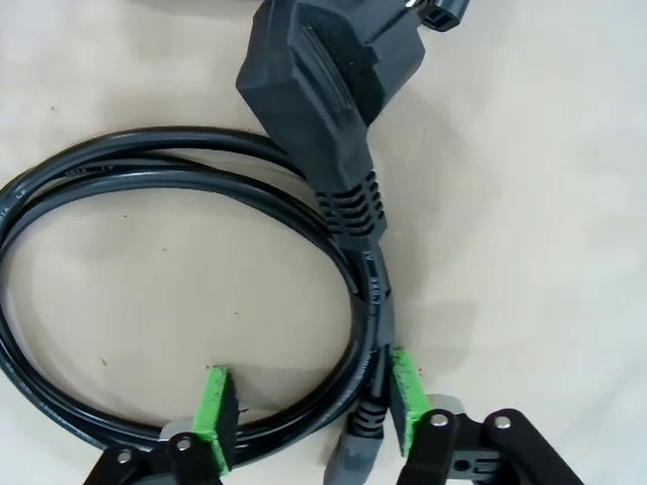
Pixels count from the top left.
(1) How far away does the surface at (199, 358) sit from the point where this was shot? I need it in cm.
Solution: approx. 14.5 cm
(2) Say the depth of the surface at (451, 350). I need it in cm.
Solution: approx. 15.3 cm
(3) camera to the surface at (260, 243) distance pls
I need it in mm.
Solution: approx. 130 mm
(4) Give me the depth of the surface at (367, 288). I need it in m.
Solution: approx. 0.125 m
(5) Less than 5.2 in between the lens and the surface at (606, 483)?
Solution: no
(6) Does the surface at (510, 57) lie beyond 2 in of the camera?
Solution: yes
